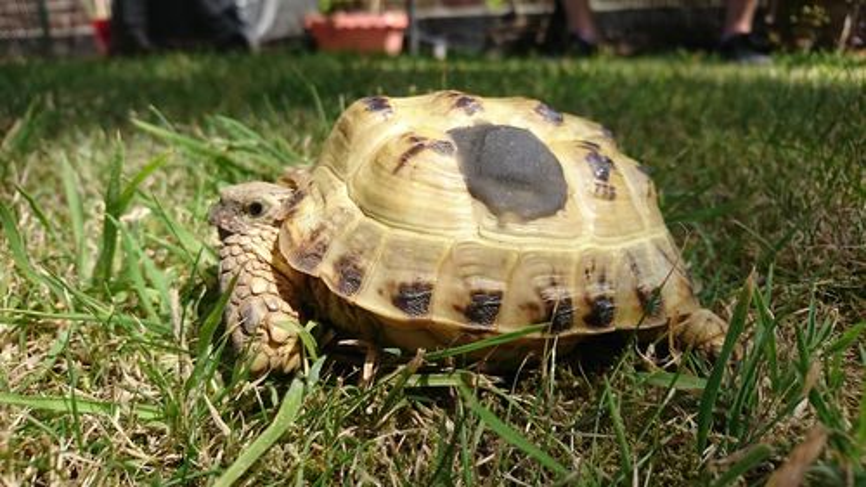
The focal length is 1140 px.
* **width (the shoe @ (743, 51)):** 0.09 m
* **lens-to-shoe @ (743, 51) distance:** 3.56 m
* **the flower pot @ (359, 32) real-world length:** 0.42 m
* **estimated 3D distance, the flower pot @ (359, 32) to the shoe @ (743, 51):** 1.85 m
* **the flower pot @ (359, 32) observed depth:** 4.86 m
